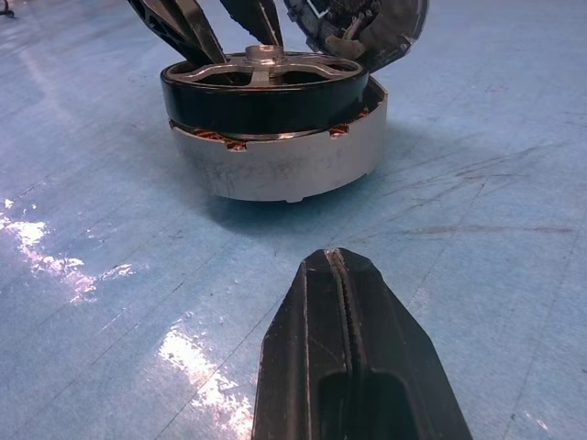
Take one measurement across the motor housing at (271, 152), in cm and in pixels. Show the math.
True span ~ 7.7 cm
Endpoints: (195, 169), (384, 129)
Span in pixels = sqrt((384 - 195)**2 + (169 - 129)**2) = 193 px
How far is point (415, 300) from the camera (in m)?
0.117
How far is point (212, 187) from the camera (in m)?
0.145
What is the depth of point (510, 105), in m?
0.188
